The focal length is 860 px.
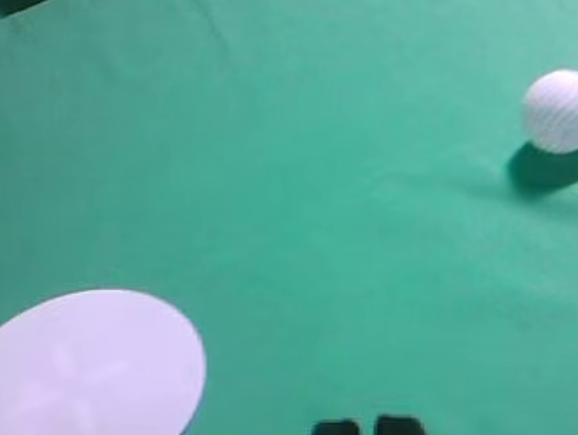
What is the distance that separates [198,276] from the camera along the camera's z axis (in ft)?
1.448

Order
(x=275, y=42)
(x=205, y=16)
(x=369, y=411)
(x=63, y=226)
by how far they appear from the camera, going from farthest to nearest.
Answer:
1. (x=205, y=16)
2. (x=275, y=42)
3. (x=63, y=226)
4. (x=369, y=411)

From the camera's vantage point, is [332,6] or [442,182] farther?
[332,6]

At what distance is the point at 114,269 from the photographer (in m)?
0.463

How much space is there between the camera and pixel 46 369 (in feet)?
1.352

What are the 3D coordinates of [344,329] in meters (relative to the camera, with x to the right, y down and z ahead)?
(0.026, 0.051, 0.391)

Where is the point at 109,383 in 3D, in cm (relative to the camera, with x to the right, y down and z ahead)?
(-8.2, 7.6, 39.9)

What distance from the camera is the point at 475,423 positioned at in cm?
33.7

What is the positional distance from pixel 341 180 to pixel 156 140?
13.4cm

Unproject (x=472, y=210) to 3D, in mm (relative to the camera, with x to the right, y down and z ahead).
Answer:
(91, -4, 421)

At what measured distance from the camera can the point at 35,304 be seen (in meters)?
0.459

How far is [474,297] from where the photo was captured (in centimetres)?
38.2

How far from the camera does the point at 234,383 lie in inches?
15.19

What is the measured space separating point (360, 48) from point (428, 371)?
254 millimetres

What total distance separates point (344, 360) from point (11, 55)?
409 millimetres

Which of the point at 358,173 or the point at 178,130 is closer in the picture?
the point at 358,173

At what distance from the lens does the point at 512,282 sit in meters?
0.382

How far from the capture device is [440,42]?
1.731 feet

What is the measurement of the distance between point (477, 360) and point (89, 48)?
40.4 cm

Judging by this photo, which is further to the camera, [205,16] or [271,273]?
[205,16]

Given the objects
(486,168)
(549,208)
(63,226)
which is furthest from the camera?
(63,226)

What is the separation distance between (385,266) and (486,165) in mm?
81

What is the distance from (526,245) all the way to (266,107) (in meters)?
0.201
